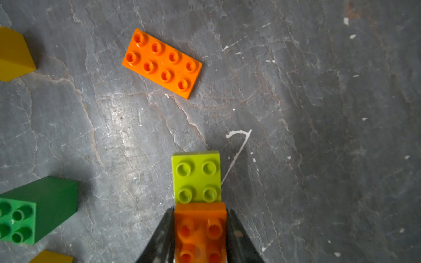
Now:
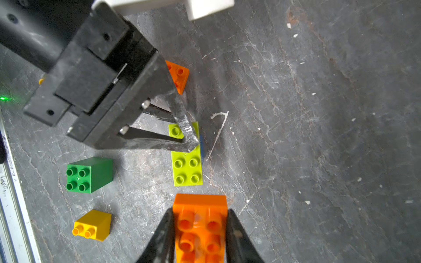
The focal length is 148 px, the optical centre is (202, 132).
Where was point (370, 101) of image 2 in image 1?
out of view
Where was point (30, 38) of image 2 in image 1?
out of view
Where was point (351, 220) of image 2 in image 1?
out of view
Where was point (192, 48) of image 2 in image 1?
[209, 33]
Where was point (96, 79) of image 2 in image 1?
moved
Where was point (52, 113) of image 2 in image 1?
moved
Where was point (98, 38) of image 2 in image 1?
moved
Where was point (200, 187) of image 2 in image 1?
hidden
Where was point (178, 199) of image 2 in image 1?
moved
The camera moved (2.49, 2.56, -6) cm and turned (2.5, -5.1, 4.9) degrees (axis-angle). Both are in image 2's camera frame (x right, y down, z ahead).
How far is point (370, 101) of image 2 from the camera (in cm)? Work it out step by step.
In image 1: out of view, so can't triangulate
Depth by eye ~ 18.4 cm
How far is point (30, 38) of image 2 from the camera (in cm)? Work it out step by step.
In image 1: out of view, so can't triangulate
Depth by eye ~ 7.7 cm
